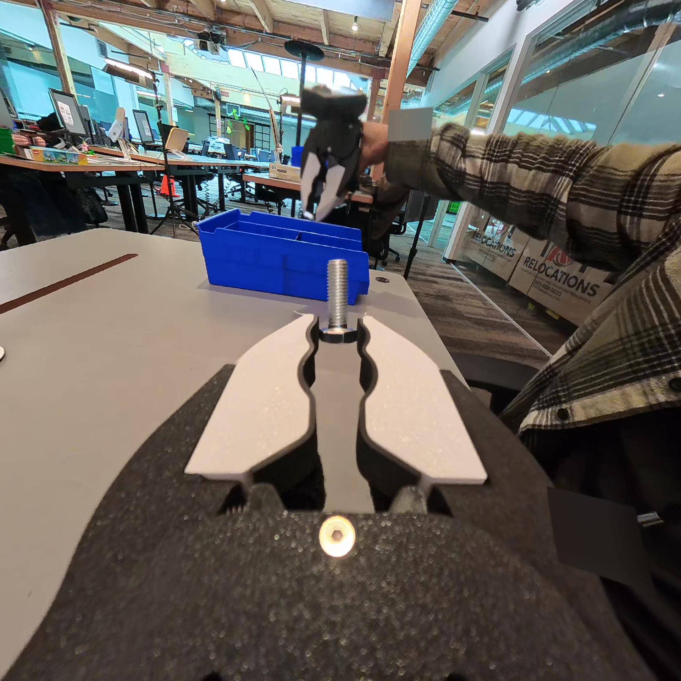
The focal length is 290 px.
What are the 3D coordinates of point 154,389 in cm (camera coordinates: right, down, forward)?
(-18.2, 4.8, 28.0)

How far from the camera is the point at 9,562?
6.17 inches

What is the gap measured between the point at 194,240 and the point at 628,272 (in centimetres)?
361.0

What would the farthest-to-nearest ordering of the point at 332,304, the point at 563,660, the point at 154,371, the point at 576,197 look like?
1. the point at 576,197
2. the point at 154,371
3. the point at 332,304
4. the point at 563,660

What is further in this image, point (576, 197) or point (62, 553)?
point (576, 197)

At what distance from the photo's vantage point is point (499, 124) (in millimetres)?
3344

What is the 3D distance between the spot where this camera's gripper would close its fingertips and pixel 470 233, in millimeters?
4469

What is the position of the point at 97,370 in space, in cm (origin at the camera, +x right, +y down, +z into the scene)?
(-24.6, 3.0, 29.0)

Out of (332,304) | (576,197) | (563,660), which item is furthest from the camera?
(576,197)

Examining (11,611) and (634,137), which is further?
(634,137)

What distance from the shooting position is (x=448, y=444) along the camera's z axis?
7.0 cm

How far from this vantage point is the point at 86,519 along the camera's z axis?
0.588 feet

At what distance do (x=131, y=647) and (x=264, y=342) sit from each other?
78 mm

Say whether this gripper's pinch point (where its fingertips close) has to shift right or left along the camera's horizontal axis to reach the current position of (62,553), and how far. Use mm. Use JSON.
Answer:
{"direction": "left", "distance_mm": 158}

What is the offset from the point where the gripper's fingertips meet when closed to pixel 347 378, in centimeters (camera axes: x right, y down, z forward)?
(1.0, 5.5, 19.8)

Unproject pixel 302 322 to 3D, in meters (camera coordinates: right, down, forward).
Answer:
(-0.015, -0.007, 0.117)

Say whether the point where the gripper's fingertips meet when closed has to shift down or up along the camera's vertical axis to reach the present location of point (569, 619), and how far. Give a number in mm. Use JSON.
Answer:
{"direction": "down", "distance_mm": 50}

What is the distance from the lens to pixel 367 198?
165.1 cm

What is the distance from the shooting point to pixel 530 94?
3.052 m

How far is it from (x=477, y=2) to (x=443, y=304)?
472.4cm

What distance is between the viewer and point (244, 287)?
20.25 inches

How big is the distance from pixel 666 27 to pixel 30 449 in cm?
353.9

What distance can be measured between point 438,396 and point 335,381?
0.836 feet

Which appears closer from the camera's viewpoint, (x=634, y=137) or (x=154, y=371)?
(x=154, y=371)

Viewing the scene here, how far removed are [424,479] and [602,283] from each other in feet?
9.443

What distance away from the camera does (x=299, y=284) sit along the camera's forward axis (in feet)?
1.661

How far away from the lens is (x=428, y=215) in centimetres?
179.1
